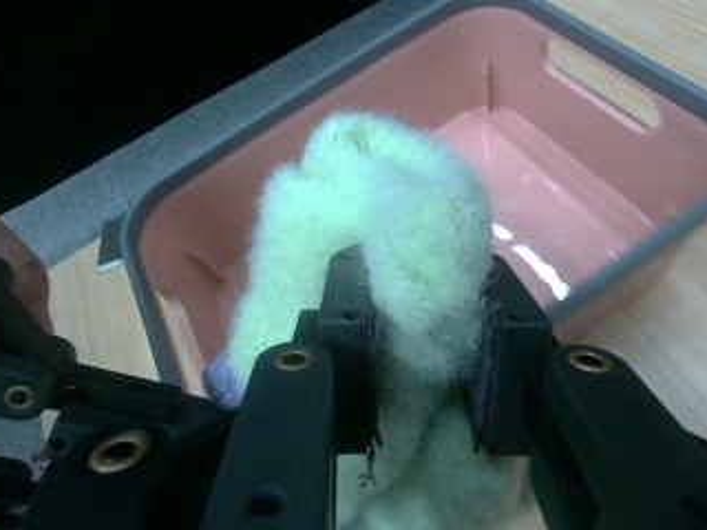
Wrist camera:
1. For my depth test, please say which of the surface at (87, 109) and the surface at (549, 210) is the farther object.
surface at (87, 109)
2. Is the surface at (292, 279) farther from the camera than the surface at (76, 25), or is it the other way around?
surface at (76, 25)
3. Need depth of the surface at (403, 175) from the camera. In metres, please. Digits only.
0.084
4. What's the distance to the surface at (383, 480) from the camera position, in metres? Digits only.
0.083
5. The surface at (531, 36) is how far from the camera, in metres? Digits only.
0.278
